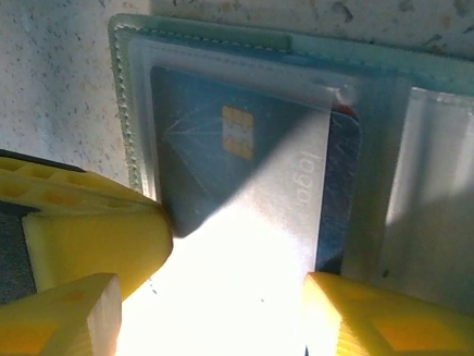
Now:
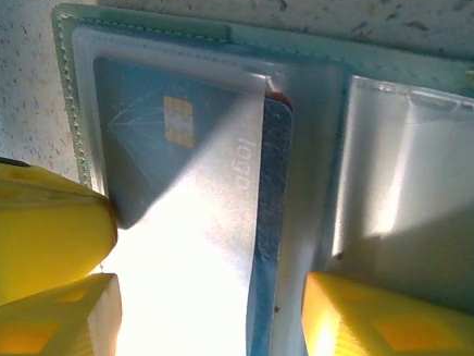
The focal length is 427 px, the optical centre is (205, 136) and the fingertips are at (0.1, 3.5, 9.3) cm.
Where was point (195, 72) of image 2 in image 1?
[257, 83]
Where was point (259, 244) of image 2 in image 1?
[320, 259]
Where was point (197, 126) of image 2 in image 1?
[257, 138]
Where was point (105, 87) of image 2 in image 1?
[162, 97]
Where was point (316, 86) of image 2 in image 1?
[386, 99]
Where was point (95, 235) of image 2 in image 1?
[153, 244]
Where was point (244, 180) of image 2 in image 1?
[305, 193]
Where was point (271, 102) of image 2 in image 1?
[338, 115]
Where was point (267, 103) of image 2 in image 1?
[334, 116]
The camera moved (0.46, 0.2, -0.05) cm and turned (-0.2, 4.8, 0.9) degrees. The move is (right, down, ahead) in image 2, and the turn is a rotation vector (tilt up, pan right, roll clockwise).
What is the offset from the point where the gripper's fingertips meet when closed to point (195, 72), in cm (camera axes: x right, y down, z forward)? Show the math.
Same point in image 1: (257, 83)
Lens distortion: small
With the camera's turn undone = (257, 83) rotated by (0.2, -4.8, -0.9) degrees = (220, 81)
Parallax in x = 220 − 195 = 25 px
Pixels from centre = 220 − 205 = 15 px
Depth = (focal length × move right − pixels from centre × move ahead) / parallax = (427 × 0.46 − 15 × (-0.05)) / 25 = (196.42 − (-0.75)) / 25 = 197.17 / 25 = 7.9 cm
Right of the camera = (x − centre x) × depth / focal length = (195 − 205) × 7.9 / 427 = -0.2 cm
Down from the camera = (y − centre y) × depth / focal length = (72 − 136) × 7.9 / 427 = -1.2 cm
Offset = (right, down, depth) − fingertips = (-0.2, -1.2, 7.9) − (0.1, 3.5, 9.3) = (-0.3, -4.7, -1.4) cm
If I closed now, would that point be between the fingertips? no
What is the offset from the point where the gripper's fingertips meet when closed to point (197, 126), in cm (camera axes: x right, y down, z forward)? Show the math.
Same point in image 1: (257, 138)
Lens distortion: small
With the camera's turn undone = (257, 138) rotated by (0.2, -4.8, -0.9) degrees = (221, 136)
Parallax in x = 221 − 197 = 24 px
Pixels from centre = 221 − 205 = 16 px
Depth = (focal length × move right − pixels from centre × move ahead) / parallax = (427 × 0.46 − 16 × (-0.05)) / 24 = (196.42 − (-0.8)) / 24 = 197.22 / 24 = 8.2 cm
Right of the camera = (x − centre x) × depth / focal length = (197 − 205) × 8.2 / 427 = -0.2 cm
Down from the camera = (y − centre y) × depth / focal length = (126 − 136) × 8.2 / 427 = -0.2 cm
Offset = (right, down, depth) − fingertips = (-0.2, -0.2, 8.2) − (0.1, 3.5, 9.3) = (-0.3, -3.7, -1.1) cm
If I closed now, would that point be between the fingertips? no
